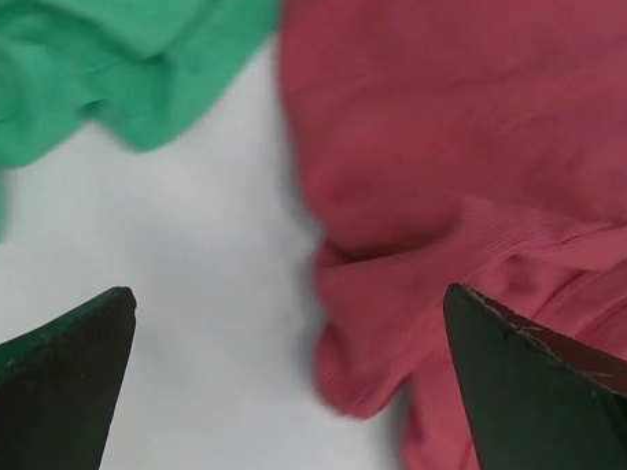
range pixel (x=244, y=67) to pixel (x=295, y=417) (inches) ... 7
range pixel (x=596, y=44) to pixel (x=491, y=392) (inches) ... 8
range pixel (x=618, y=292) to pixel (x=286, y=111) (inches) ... 7
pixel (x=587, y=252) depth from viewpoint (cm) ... 22
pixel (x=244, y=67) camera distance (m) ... 0.27
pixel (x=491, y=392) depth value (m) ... 0.12
